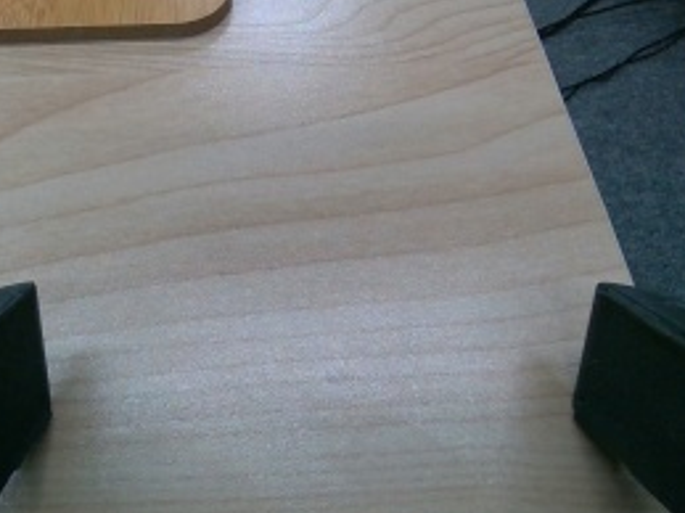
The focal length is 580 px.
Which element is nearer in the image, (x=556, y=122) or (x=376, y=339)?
(x=376, y=339)

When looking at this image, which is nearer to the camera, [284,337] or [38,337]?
[38,337]

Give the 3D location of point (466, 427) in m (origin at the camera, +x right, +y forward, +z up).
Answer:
(0.021, 0.100, -0.029)

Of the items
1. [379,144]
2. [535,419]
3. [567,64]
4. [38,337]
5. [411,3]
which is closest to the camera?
[38,337]

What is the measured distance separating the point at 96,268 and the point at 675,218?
41.58 inches

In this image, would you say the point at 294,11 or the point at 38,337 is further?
the point at 294,11

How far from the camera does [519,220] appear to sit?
0.398 ft

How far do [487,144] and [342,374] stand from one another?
0.06 meters

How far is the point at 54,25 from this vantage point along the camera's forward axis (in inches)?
5.07

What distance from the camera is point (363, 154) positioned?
125mm

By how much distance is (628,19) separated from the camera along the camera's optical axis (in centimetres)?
122.4

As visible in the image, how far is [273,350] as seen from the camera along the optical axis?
0.10m

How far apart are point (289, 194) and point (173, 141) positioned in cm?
2.8

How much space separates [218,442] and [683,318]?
2.70 inches

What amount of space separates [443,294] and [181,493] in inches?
2.30

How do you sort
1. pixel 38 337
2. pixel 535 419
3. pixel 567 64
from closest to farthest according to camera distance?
pixel 38 337 → pixel 535 419 → pixel 567 64

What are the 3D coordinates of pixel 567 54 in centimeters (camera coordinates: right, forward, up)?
(41.8, 115.9, 38.1)

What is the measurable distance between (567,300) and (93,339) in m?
0.09

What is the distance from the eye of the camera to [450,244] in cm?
11.7

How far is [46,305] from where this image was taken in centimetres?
10.0

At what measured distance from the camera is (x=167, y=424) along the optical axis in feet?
0.30

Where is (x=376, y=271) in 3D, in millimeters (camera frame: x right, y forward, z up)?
(6, 112, -3)

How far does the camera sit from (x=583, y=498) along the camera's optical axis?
0.10 m
